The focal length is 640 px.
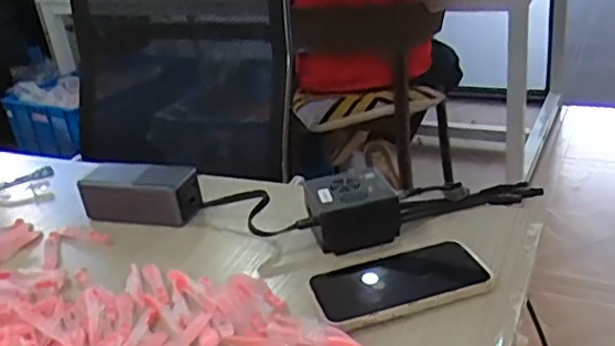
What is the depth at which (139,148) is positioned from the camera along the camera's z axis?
72.26 inches

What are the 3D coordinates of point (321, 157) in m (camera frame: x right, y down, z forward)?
(0.041, -0.047, 1.891)

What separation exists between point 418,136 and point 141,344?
1955mm

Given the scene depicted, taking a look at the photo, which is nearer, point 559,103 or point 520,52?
point 520,52

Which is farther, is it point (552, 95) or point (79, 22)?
point (552, 95)

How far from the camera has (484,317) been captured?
49.1cm

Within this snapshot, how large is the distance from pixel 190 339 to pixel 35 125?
1.903 meters

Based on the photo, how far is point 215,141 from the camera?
1968 millimetres

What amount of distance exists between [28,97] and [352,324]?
6.635 ft

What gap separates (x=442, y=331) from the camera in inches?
19.06

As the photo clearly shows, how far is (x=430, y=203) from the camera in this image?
2.061 ft

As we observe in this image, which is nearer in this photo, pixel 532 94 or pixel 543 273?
pixel 543 273

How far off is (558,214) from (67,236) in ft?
5.676

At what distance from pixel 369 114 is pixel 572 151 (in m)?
1.109

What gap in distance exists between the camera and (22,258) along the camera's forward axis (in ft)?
2.134

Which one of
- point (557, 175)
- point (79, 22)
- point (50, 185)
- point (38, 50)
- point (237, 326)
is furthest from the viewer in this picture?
point (38, 50)

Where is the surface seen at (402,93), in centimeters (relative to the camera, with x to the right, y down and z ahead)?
(24.2, -20.3, 161.4)

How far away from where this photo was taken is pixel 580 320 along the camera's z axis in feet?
5.215

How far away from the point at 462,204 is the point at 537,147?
1988 mm

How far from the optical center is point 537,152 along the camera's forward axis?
96.40 inches

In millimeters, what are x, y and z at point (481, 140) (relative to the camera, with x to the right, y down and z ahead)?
(661, -124, 2425)

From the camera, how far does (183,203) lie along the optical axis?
2.165ft

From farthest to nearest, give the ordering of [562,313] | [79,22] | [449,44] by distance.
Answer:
[449,44] > [562,313] > [79,22]
